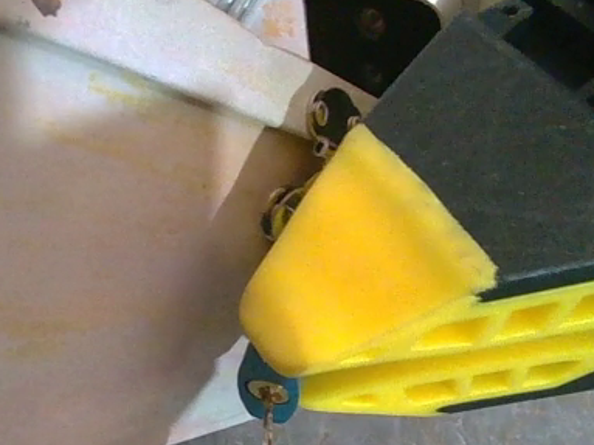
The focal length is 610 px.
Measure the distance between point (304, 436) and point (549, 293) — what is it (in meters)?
0.228

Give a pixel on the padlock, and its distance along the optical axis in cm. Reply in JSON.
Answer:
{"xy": [265, 394], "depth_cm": 10.6}

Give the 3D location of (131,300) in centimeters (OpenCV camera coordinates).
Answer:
(-2.7, 1.3, 9.7)

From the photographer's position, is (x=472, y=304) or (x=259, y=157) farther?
(x=259, y=157)

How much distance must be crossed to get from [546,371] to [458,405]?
0.019 m

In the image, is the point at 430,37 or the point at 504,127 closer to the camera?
the point at 504,127

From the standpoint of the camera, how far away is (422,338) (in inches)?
3.75

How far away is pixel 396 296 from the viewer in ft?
0.291

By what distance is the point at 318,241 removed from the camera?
9.6cm

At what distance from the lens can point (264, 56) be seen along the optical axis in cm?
10.7

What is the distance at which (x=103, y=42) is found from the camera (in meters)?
0.079

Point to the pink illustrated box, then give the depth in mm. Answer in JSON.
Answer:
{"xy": [0, 219], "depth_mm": 73}

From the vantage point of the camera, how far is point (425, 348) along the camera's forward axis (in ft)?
0.314

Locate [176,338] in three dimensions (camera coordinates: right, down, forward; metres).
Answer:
(-0.022, 0.022, 0.110)

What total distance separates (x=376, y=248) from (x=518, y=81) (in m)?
0.037

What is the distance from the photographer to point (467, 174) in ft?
0.311

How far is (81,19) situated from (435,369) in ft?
0.268

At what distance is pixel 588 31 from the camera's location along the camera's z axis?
0.116 m

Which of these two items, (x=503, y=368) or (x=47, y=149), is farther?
(x=503, y=368)
